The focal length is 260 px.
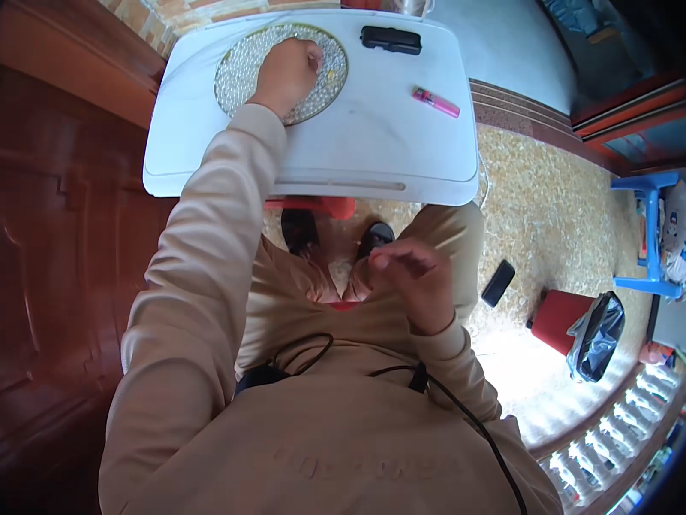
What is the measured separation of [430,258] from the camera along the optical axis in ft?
0.911

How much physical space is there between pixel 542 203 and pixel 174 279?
4.016 feet

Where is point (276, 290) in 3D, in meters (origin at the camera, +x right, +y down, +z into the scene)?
(-0.124, 0.062, 0.482)

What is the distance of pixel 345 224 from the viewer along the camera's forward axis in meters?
0.862

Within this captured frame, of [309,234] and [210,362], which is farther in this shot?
[309,234]

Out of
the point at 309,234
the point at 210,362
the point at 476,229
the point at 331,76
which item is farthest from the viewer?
the point at 309,234

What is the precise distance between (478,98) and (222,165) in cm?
106.2

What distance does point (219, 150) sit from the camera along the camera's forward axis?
0.241 meters

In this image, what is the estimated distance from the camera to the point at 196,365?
17.2 cm

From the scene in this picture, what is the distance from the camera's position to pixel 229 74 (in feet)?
1.121

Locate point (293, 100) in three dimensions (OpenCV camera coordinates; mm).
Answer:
(-55, -185, 267)

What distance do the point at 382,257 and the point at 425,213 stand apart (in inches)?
10.58

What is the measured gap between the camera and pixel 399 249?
27.9 centimetres

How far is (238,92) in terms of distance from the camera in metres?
0.344

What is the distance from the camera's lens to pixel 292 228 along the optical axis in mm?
804

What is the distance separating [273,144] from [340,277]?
2.123ft

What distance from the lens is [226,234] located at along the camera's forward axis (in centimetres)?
23.0

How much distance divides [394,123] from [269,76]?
0.202 meters

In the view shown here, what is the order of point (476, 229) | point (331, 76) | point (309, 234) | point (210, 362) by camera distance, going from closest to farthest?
1. point (210, 362)
2. point (331, 76)
3. point (476, 229)
4. point (309, 234)

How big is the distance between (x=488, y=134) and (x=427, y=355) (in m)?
0.940

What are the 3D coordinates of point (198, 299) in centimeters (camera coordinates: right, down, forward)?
(-12.5, 3.8, 20.4)
